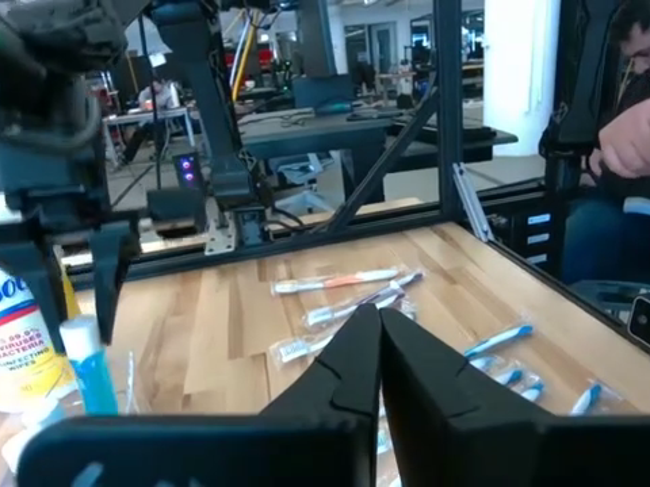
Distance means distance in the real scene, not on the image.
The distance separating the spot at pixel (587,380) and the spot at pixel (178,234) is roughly 39.2 cm.
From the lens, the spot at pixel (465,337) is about 48.4 cm away.
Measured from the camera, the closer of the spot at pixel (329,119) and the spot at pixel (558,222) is the spot at pixel (558,222).
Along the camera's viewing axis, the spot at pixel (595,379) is 39.7 cm out.
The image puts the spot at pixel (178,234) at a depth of 36.5 cm.
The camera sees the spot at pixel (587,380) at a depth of 39.9 cm.
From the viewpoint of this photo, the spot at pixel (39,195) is 29.8 cm away.
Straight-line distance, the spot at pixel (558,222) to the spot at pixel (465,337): 50.9 cm.
